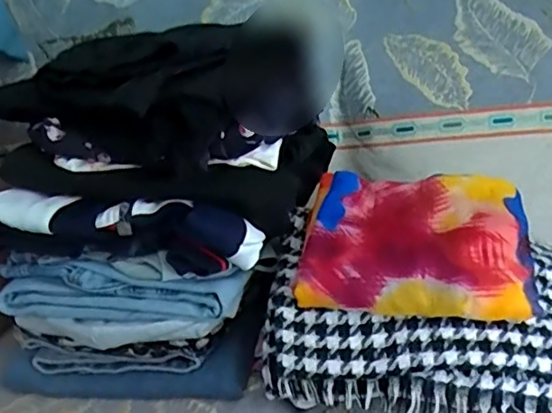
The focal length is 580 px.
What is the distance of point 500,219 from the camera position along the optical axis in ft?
1.815

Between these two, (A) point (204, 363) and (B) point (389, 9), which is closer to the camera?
(A) point (204, 363)

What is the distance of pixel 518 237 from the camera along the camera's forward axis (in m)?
0.536

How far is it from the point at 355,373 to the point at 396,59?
1.533 ft

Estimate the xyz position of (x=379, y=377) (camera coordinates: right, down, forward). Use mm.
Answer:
(95, 156, 522)

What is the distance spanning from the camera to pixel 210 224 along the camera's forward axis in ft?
1.901

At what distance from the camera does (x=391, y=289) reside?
1.686ft

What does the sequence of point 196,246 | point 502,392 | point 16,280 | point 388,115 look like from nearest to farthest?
1. point 502,392
2. point 196,246
3. point 16,280
4. point 388,115

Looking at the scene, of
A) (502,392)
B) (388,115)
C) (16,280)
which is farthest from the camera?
(388,115)

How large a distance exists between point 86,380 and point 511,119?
1.961ft

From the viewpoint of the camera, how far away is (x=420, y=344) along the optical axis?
512mm

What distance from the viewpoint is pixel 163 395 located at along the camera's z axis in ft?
2.007

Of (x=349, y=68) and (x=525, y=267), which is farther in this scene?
(x=349, y=68)

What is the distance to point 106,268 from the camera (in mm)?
609

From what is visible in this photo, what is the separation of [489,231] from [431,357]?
0.446 feet

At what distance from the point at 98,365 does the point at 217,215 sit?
0.217m

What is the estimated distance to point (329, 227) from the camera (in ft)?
1.912

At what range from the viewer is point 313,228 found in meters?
0.583

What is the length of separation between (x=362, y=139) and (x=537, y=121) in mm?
231

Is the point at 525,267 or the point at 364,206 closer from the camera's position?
the point at 525,267

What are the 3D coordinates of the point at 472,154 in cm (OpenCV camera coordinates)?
(25.6, -6.8, 74.0)

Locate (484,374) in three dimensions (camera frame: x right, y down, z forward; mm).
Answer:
(187, 151, 508)

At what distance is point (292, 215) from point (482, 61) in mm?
359
